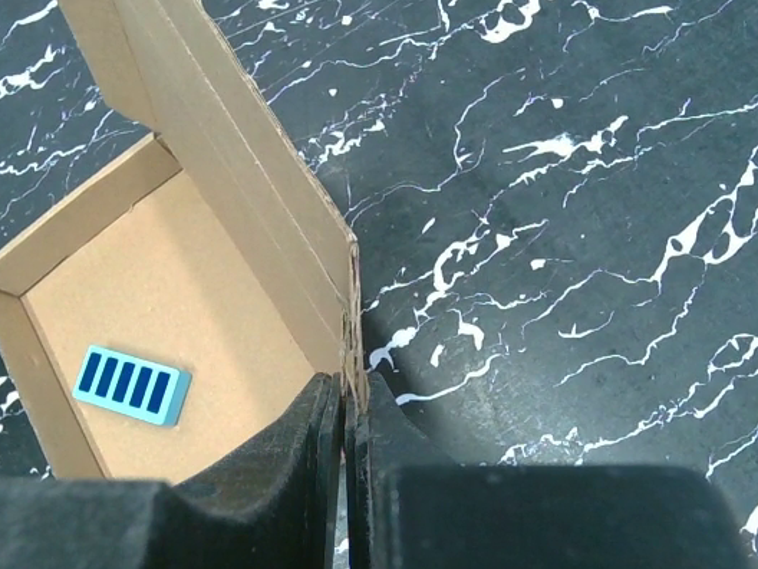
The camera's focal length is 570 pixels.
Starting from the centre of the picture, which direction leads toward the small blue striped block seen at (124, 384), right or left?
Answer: left
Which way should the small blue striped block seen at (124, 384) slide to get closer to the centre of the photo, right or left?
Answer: right
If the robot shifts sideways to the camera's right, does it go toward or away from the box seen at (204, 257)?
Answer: away from
